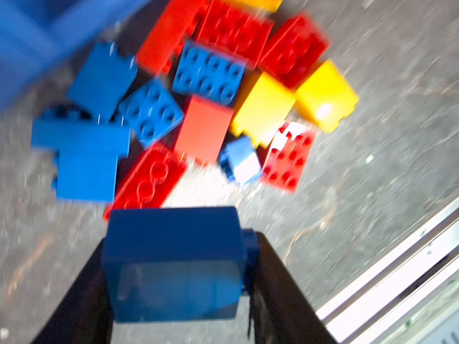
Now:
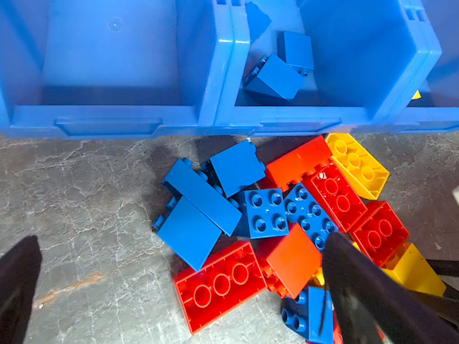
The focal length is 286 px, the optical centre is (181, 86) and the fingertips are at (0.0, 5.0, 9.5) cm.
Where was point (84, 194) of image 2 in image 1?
out of view
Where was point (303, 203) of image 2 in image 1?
[198, 65]
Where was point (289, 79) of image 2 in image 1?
out of view
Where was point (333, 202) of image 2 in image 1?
[232, 41]
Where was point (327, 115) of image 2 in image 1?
out of view
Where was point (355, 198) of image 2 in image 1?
[254, 23]
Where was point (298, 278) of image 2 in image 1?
[212, 145]
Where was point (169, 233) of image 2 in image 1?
[66, 191]
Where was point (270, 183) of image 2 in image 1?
[145, 75]
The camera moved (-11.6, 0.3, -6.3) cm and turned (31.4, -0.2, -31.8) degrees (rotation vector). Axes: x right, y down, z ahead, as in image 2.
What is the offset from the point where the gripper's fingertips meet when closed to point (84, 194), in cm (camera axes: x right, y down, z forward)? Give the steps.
Match in image 1: out of view, so can't triangulate
Depth by eye ≈ 23.3 cm
Right of the camera ≈ -7.9 cm
Down from the camera ≈ 8.2 cm
From the fingertips = (right, down, depth) - fingertips = (-7.9, 8.2, 23.3) - (0.0, 5.0, 9.5) = (-7.9, 3.2, 13.8) cm
Between the fingers? no
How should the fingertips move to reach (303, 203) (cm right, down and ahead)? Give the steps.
Match in image 1: (198, 65)
Lens distortion: small
Without the rotation = (198, 65) rotated by (-31.4, 0.2, 31.8) degrees = (164, 239)
Shift in x = 164 - 303 = -139 px
Pixels from centre = 164 - 181 = -17 px
Depth = (focal length * move right - pixels from centre * move ahead) / shift = (286 * (-11.6) - (-17) * (-6.3)) / (-139) = (-3317.6 - 107.1) / (-139) = -3424.7 / (-139) = 24.6 cm
Right of the camera ≈ 10.6 cm
Down from the camera ≈ 9.5 cm
From the fingertips = (right, down, depth) - fingertips = (10.6, 9.5, 24.6) - (0.0, 5.0, 9.5) = (10.6, 4.5, 15.1) cm
Between the fingers? no
